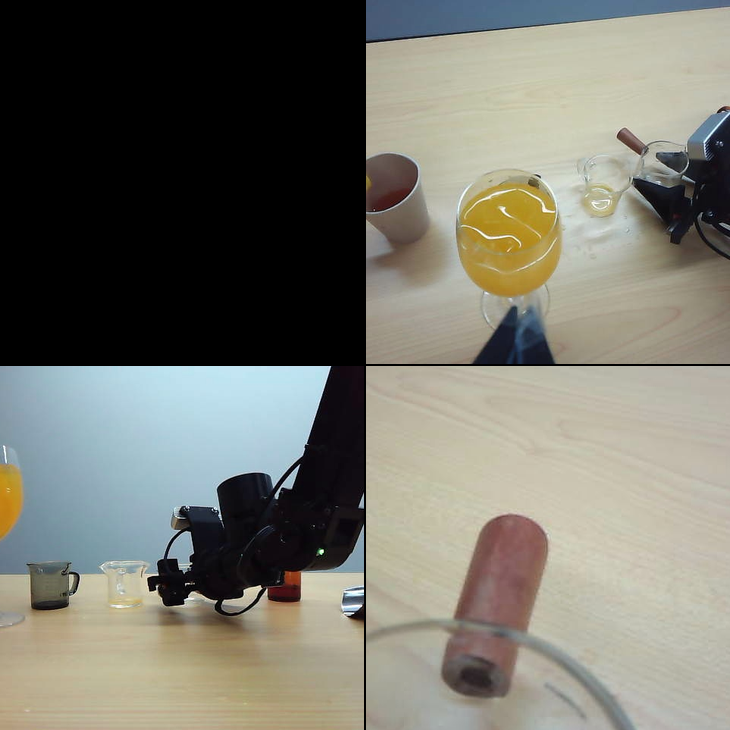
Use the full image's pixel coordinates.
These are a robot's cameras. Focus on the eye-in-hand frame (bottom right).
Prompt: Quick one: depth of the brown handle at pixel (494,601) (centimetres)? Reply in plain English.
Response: Relative to the camera, the brown handle at pixel (494,601) sits at a depth of 10.1 cm.

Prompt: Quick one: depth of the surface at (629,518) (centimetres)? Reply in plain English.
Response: Relative to the camera, the surface at (629,518) sits at a depth of 20.3 cm.

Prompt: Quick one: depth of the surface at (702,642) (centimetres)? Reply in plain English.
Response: Relative to the camera, the surface at (702,642) sits at a depth of 15.4 cm.

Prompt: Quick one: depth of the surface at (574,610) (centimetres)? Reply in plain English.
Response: Relative to the camera, the surface at (574,610) sits at a depth of 16.2 cm.

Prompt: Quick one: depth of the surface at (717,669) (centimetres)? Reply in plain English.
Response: Relative to the camera, the surface at (717,669) sits at a depth of 14.7 cm.

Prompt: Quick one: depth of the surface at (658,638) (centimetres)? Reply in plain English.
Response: Relative to the camera, the surface at (658,638) sits at a depth of 15.4 cm.

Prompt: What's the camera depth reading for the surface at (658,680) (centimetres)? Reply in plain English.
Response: The camera sees the surface at (658,680) at a depth of 14.2 cm.

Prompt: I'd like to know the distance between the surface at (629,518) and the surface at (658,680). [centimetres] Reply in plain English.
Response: The Euclidean distance from the surface at (629,518) to the surface at (658,680) measures 7.8 cm.

